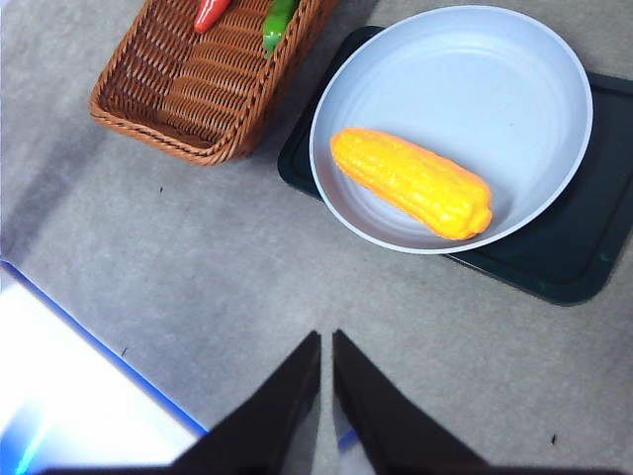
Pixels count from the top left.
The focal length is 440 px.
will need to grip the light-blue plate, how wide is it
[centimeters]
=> 19.7 centimetres wide.
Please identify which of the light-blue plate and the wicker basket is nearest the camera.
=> The light-blue plate is closer.
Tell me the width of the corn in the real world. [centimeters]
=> About 4.4 centimetres.
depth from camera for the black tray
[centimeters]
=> 29.2 centimetres from the camera.
